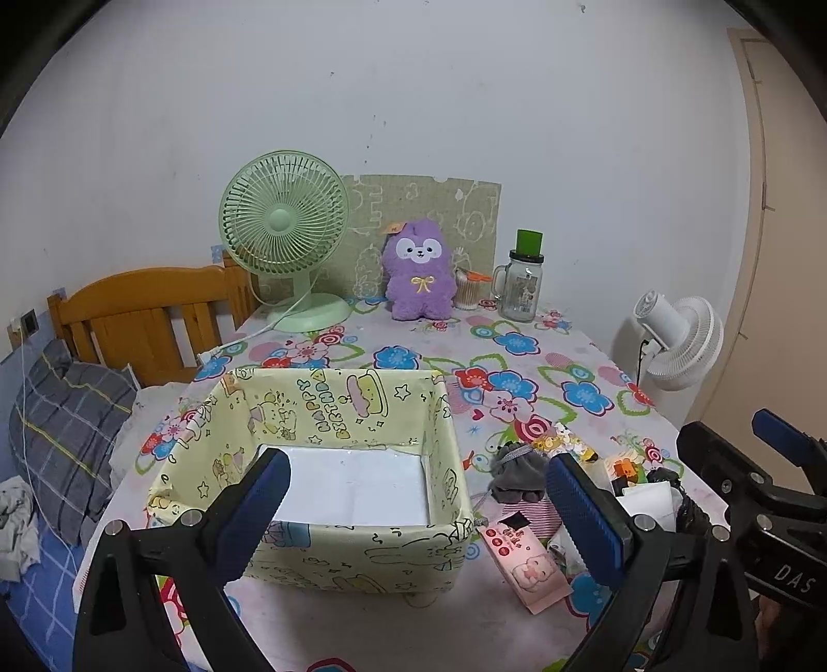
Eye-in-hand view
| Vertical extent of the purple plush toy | 16.4 centimetres. |
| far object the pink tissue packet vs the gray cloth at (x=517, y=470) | The gray cloth. |
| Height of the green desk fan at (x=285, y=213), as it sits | 30.6 centimetres. |
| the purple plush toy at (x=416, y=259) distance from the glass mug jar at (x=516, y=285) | 20.8 centimetres. |
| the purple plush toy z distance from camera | 60.3 centimetres. |
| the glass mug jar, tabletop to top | 13.5 centimetres. |
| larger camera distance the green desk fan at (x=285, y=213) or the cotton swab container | The cotton swab container. |
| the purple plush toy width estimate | 12.3 centimetres. |
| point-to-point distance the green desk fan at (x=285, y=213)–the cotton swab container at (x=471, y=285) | 40.1 centimetres. |
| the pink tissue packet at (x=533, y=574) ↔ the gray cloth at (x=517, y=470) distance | 9.6 centimetres. |
